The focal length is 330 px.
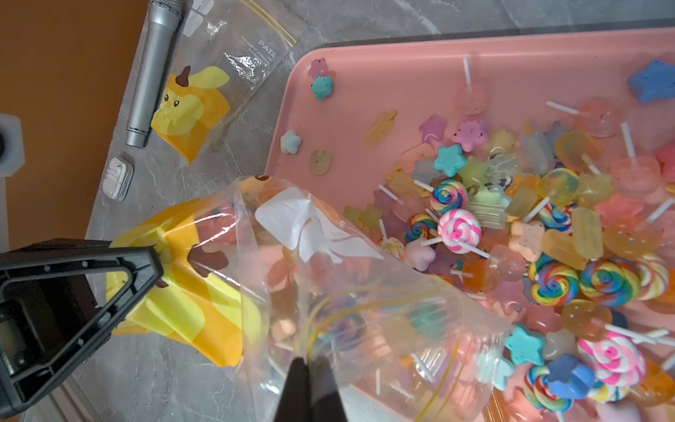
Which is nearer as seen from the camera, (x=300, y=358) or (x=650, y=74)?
(x=300, y=358)

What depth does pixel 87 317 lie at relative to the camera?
17.9cm

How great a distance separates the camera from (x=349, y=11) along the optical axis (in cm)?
34.1

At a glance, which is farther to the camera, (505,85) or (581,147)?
(505,85)

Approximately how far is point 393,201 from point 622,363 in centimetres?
16.0

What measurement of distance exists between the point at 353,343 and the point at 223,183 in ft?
1.137

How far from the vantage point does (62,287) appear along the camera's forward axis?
0.559 ft

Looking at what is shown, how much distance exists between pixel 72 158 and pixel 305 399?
2.198 feet

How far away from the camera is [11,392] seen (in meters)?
0.143

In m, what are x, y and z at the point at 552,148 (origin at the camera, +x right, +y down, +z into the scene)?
(0.144, -0.041, 0.237)

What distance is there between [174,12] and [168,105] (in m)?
0.207

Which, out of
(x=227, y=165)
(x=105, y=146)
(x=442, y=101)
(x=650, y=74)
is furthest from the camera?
(x=105, y=146)

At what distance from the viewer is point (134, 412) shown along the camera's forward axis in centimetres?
42.9

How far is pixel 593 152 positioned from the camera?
0.222 m

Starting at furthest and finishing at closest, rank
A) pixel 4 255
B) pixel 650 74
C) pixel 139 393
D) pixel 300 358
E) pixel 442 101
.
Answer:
pixel 139 393 → pixel 442 101 → pixel 650 74 → pixel 4 255 → pixel 300 358

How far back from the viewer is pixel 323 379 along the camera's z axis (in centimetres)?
8.4

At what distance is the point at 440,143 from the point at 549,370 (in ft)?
0.514

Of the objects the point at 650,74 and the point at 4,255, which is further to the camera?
the point at 650,74

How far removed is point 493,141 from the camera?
255 mm

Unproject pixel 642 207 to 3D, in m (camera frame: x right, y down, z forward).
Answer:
(0.178, -0.003, 0.212)

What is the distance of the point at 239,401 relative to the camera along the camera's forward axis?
0.346m

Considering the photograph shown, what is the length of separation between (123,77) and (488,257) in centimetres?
67.4

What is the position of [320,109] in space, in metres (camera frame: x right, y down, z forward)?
(-0.019, -0.099, 0.336)
